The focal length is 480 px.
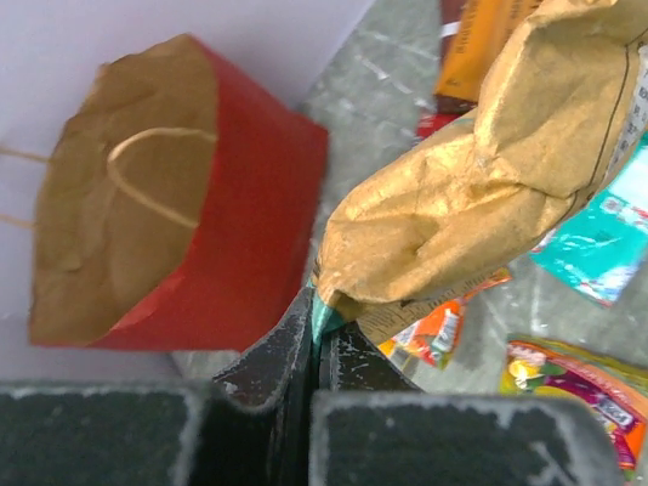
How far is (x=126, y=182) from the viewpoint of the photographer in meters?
0.561

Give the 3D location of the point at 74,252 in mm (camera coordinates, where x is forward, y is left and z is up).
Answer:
(517, 266, -10)

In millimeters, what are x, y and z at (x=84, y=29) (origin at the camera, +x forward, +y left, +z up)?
(471, 234, 209)

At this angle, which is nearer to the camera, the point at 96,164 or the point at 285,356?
the point at 285,356

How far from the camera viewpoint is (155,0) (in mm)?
491

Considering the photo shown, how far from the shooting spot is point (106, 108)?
1.688ft

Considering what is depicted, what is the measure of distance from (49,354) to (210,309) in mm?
323

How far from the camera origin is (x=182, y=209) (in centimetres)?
55.4

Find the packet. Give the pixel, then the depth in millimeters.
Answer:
(492, 176), 114 millimeters

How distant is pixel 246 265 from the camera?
0.472 metres

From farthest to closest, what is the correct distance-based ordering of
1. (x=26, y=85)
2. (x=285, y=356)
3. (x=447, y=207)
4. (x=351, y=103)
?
(x=351, y=103), (x=26, y=85), (x=447, y=207), (x=285, y=356)

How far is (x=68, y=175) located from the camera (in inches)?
20.48

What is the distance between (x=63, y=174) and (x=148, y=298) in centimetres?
21.9

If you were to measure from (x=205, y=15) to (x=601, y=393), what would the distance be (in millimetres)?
551

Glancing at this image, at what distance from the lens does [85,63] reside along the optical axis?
49.2 centimetres

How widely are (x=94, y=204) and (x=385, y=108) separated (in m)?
0.367

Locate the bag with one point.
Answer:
(191,238)

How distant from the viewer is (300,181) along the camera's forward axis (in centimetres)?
56.1

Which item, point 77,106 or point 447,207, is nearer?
point 447,207
